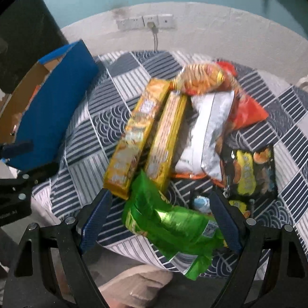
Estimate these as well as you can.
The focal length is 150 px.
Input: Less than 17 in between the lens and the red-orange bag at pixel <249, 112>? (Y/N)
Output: Y
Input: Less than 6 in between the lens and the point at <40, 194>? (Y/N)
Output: N
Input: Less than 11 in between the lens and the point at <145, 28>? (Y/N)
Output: N
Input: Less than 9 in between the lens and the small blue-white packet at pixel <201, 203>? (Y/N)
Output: Y
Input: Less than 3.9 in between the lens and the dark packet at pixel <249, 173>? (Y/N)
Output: N
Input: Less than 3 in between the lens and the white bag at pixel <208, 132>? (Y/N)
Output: N
